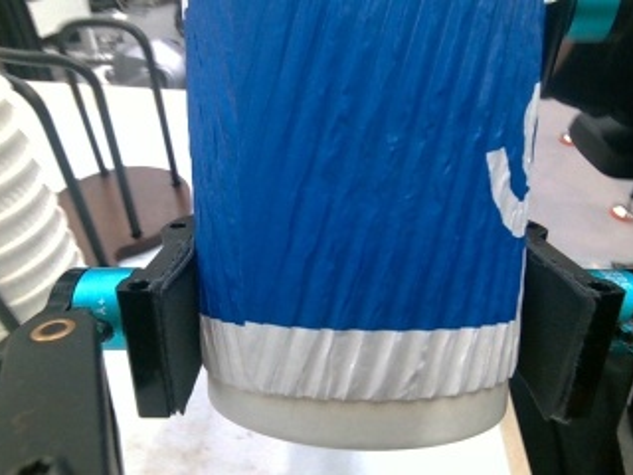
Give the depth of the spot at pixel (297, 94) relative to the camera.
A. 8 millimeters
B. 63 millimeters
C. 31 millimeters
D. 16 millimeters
B.
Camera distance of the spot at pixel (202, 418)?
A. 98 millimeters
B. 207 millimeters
B.
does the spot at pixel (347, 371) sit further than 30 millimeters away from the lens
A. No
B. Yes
B.
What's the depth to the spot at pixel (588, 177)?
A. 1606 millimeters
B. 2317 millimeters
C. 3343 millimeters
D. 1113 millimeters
A.
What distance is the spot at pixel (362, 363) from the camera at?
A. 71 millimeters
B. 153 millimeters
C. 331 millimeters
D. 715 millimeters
A.
